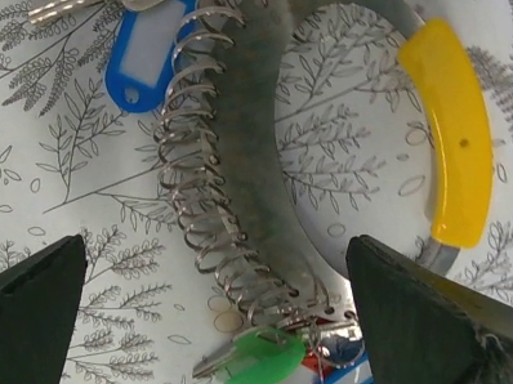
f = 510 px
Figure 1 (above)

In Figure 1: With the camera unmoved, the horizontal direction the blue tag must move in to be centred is right.
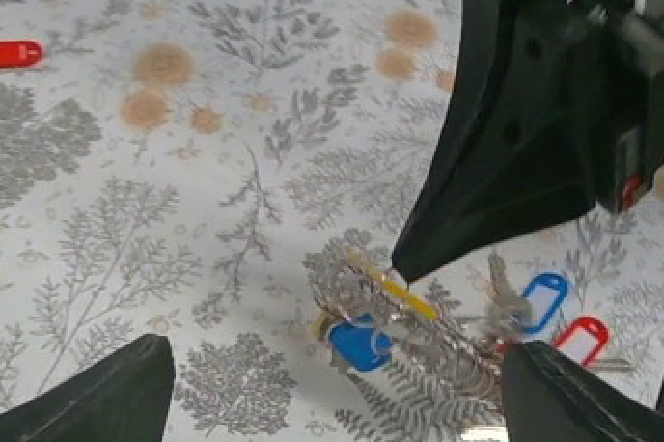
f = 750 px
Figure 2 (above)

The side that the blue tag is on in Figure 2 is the right.
